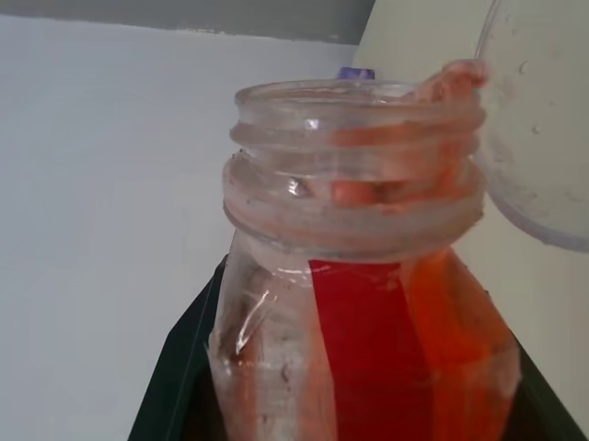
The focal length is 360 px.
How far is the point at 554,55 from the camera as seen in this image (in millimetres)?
257

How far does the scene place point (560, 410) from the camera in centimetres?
6.6

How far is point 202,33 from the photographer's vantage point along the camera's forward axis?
0.770 m

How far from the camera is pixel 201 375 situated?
0.063 meters

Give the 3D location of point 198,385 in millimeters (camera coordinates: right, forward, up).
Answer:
(-16, 61, -27)

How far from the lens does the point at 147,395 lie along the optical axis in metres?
0.063

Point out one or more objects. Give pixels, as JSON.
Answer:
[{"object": "drink", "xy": [433, 341]}]

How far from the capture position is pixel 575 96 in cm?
24.0

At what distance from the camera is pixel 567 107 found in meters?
0.247

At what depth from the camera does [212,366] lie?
64 millimetres

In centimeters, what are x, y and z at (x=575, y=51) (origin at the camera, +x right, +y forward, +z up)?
(19.0, 24.0, 11.6)
